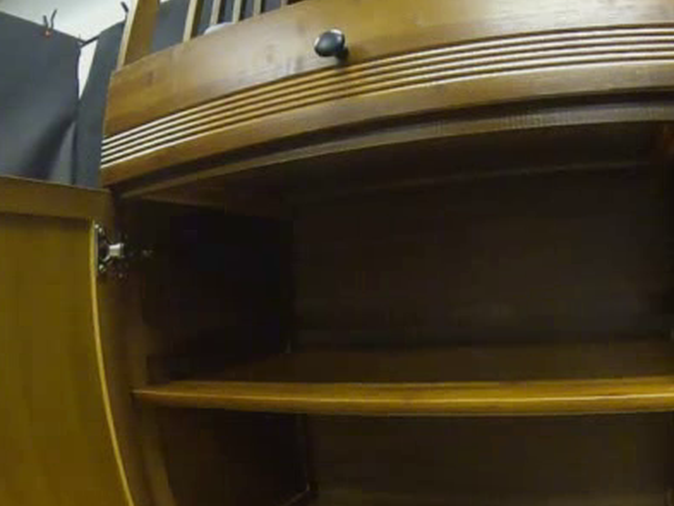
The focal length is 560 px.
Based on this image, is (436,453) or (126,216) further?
(436,453)

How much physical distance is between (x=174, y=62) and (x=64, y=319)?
1.008ft

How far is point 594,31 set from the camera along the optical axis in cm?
34.6

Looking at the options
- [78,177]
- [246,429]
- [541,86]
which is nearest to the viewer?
[541,86]

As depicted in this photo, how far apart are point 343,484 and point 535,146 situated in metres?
0.69

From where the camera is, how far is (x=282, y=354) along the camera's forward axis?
770mm

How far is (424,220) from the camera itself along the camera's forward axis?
0.79 m

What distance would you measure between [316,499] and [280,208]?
21.00 inches

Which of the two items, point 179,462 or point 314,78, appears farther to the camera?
point 179,462

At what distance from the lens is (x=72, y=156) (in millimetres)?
1306

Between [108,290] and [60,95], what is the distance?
1.05 m

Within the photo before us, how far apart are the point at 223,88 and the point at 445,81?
0.21 meters

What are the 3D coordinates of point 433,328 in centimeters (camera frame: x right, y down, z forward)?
(13.8, 12.3, 77.2)

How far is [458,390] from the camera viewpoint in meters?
0.42

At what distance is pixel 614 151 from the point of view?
1.554ft

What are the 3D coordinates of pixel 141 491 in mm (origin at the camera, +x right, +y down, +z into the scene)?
(-224, 276, 513)

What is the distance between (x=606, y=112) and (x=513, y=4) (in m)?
0.13

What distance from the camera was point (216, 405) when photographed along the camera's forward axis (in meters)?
0.48

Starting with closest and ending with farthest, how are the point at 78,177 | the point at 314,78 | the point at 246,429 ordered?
1. the point at 314,78
2. the point at 246,429
3. the point at 78,177

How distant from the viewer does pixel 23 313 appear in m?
0.44

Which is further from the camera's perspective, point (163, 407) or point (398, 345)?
point (398, 345)

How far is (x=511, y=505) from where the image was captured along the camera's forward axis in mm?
713

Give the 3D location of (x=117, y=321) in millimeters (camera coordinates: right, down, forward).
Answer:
(-232, 72, 536)
